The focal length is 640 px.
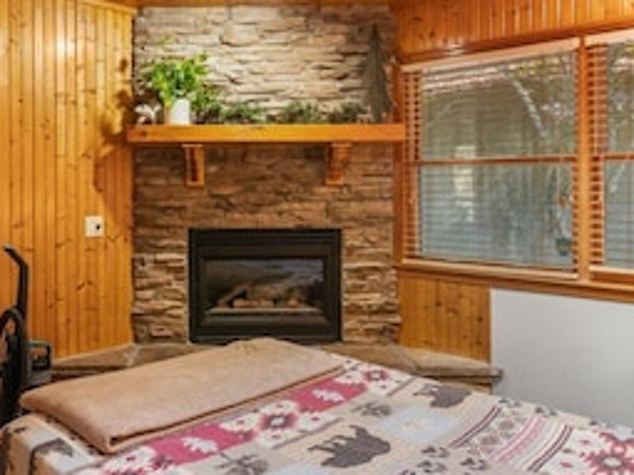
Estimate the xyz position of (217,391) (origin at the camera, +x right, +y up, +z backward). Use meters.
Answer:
(-0.38, -0.54, -2.33)

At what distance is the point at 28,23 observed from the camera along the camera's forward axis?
10.6ft

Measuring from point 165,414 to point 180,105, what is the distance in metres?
2.08

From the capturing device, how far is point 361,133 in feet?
12.6

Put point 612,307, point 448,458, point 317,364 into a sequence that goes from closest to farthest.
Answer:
point 448,458 < point 317,364 < point 612,307

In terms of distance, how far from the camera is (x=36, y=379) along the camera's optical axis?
3.02m

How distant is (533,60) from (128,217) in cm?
253

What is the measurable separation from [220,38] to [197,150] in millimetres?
733

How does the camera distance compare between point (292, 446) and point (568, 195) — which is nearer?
point (292, 446)

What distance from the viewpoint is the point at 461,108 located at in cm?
403

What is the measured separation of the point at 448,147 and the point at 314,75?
93 centimetres

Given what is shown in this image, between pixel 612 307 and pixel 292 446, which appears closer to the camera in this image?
pixel 292 446

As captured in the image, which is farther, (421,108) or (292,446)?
(421,108)

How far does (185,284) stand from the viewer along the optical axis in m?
4.01

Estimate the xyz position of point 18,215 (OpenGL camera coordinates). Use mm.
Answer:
(-1649, 123, -3301)

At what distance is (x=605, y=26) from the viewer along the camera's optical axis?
3475mm

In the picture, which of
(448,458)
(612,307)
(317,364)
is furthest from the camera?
(612,307)

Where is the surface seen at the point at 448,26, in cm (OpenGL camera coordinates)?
(74, 127, -390)

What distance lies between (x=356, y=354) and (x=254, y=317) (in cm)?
66

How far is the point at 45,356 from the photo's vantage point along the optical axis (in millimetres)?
3050

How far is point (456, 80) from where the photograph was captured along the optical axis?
4.02 meters

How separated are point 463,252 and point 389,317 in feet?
1.96

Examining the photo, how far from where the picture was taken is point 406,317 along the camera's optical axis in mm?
4202
